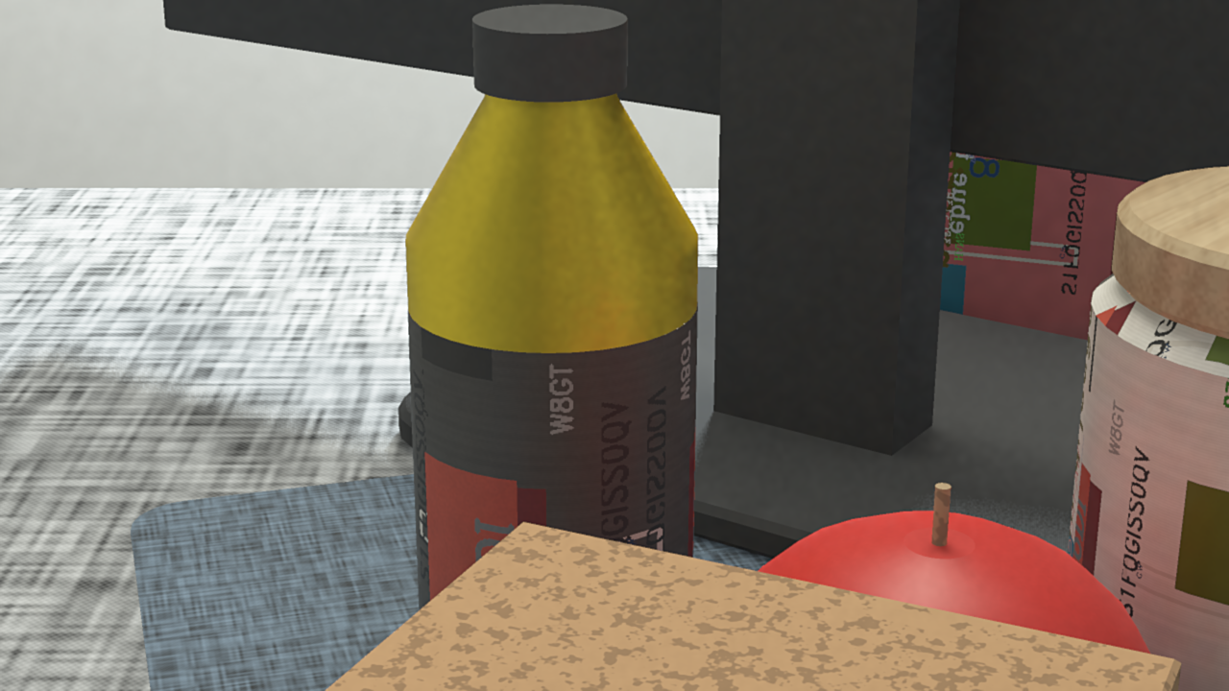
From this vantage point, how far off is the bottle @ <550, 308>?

~360 millimetres

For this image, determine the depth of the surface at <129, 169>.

~3477 millimetres

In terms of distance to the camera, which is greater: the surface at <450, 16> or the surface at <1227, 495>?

the surface at <450, 16>

